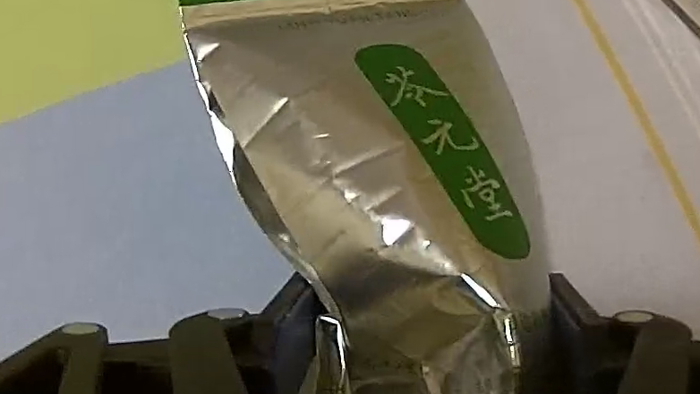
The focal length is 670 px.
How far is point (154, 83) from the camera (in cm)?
20.1
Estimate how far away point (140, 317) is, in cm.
17.1
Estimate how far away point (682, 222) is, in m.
0.188
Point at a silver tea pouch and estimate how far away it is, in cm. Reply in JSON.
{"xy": [374, 165], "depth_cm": 12.9}
